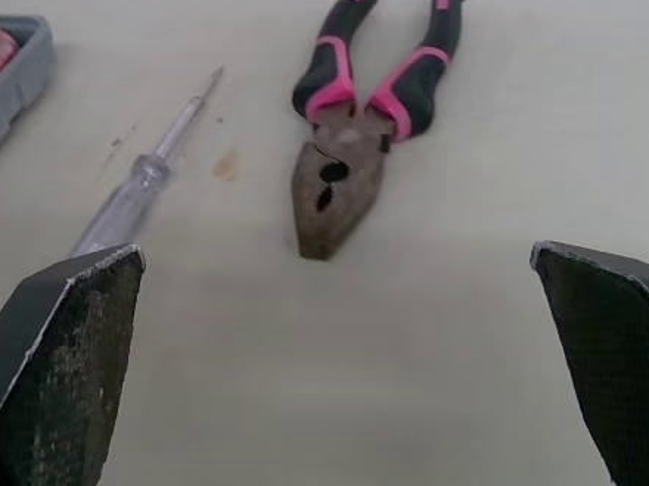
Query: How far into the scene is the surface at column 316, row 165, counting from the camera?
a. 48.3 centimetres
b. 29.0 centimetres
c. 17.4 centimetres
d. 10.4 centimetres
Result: c
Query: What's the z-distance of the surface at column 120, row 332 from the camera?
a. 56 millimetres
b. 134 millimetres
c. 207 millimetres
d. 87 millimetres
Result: d
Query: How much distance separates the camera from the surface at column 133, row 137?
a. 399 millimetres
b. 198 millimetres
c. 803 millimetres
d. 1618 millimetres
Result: b
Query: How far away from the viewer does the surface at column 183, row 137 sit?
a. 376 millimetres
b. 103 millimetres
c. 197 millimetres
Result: c
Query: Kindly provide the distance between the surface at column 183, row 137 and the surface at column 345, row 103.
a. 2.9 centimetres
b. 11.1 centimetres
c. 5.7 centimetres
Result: c
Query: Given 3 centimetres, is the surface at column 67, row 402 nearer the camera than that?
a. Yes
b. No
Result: b
